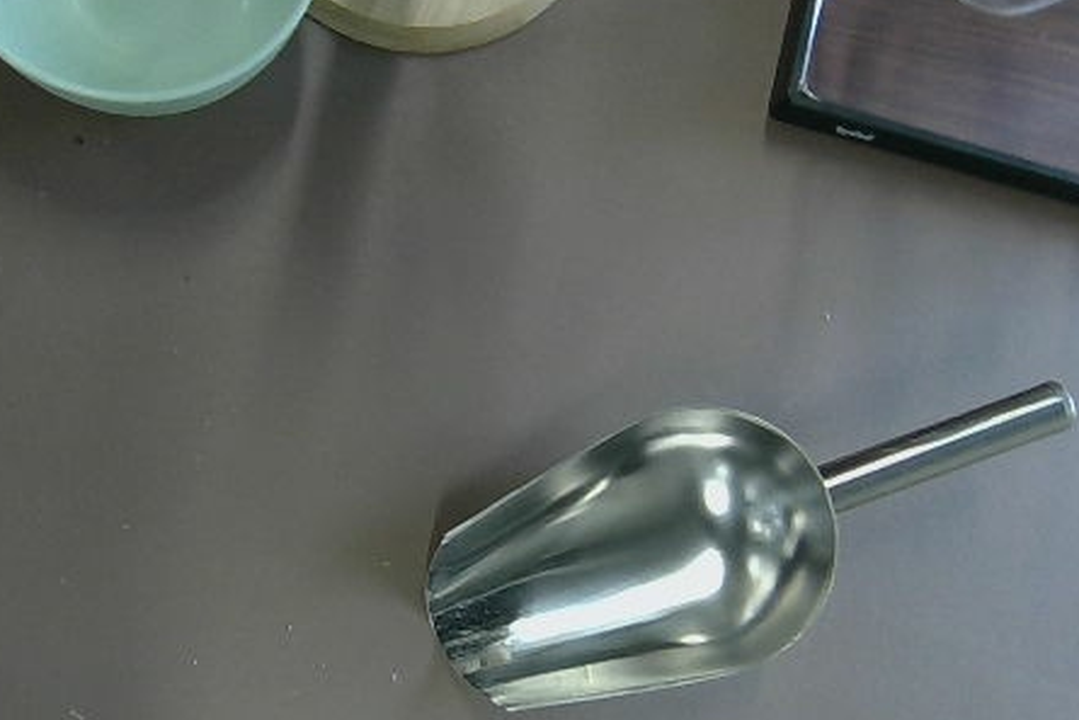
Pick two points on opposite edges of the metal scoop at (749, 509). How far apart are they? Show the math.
Real span ≈ 8.8 cm
Edges: (699, 408), (807, 623)
Span in pixels = √((807 - 699)² + (623 - 408)²) = 241 px
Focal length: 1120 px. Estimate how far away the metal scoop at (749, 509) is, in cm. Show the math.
Distance = focal length · real span / span in pixels = 1120 · 8.8 / 241 = 40.9 cm
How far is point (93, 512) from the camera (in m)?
0.418
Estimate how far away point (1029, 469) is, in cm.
45.8
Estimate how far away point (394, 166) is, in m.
0.436
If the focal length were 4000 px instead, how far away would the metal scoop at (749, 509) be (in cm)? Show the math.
Distance = focal length · real span / span in pixels = 4000 · 8.8 / 241 = 146.1 cm
